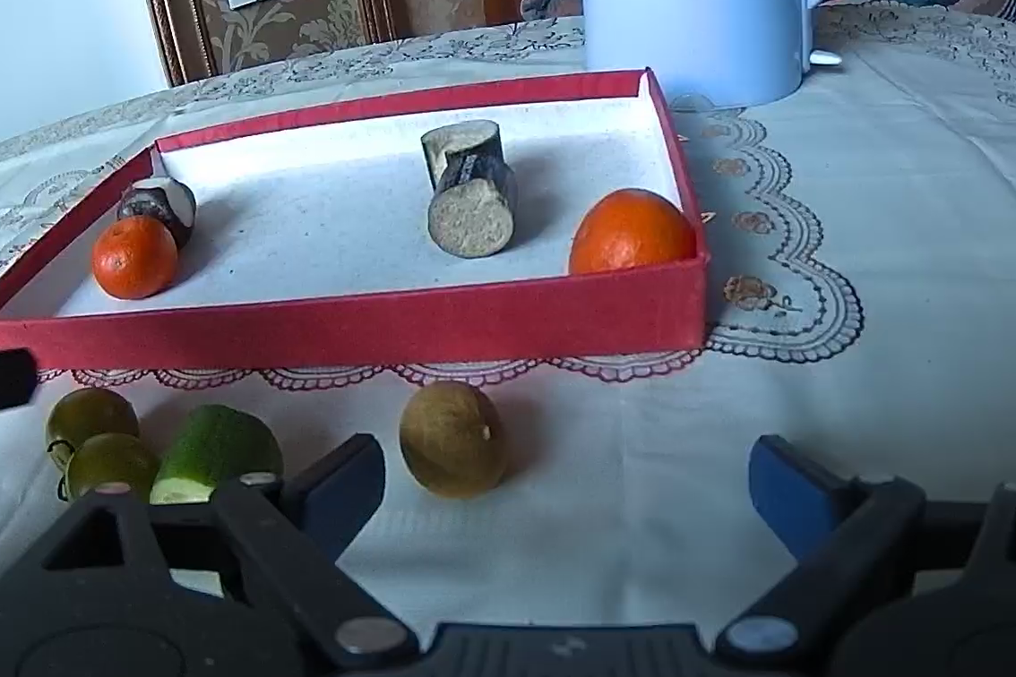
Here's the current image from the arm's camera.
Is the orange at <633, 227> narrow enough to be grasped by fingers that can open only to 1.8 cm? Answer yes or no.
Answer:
no
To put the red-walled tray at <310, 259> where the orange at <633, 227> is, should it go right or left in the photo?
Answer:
right
